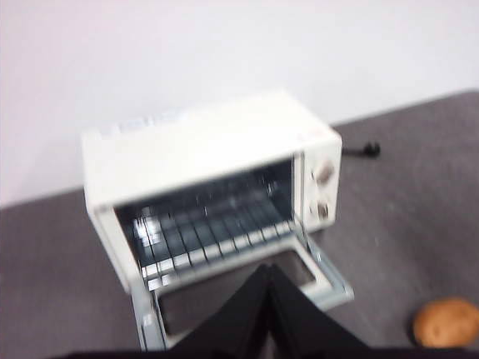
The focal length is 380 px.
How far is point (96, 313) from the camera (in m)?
0.584
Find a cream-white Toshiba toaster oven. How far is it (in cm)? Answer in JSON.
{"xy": [201, 195], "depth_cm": 71.3}
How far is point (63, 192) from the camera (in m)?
0.821
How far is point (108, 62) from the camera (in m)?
0.714
